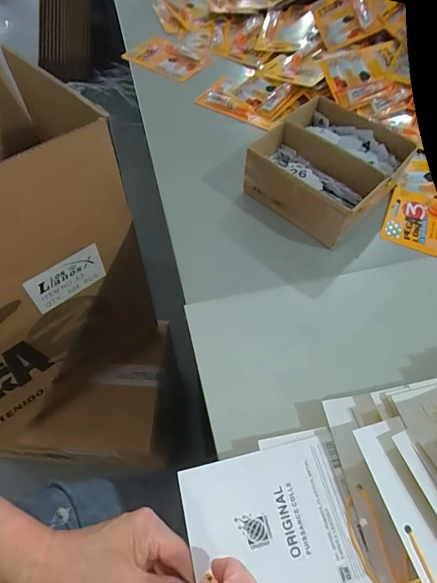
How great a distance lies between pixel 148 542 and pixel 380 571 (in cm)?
18.4

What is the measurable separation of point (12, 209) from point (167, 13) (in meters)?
0.571

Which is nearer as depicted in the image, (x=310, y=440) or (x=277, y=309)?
(x=310, y=440)

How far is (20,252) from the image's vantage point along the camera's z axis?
1.561 feet

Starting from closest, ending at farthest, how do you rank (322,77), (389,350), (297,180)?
(389,350), (297,180), (322,77)

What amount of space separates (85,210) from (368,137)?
0.408 m

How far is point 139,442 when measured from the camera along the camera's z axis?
2.563ft

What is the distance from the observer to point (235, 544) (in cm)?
29.5

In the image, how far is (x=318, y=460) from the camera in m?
0.332

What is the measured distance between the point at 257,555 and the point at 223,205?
0.412 metres

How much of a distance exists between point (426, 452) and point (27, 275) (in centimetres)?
50.3

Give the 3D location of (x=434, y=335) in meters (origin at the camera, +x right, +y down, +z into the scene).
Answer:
(0.247, 0.051, 0.422)

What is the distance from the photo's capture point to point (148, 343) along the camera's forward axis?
2.548 feet

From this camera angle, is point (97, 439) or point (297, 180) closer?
point (297, 180)

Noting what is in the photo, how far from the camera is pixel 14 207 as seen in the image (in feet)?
1.400

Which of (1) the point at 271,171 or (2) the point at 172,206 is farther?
(2) the point at 172,206

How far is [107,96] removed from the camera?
166.9 centimetres

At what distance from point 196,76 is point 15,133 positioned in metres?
0.330

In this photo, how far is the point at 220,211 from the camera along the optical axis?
0.533 meters

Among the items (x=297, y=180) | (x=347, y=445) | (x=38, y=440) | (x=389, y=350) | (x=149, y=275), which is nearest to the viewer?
(x=347, y=445)

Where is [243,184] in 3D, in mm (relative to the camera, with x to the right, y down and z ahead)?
(35, -152, 526)

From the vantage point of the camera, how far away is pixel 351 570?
29.2 centimetres

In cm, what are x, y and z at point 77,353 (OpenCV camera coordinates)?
(-26.5, 11.6, 69.4)
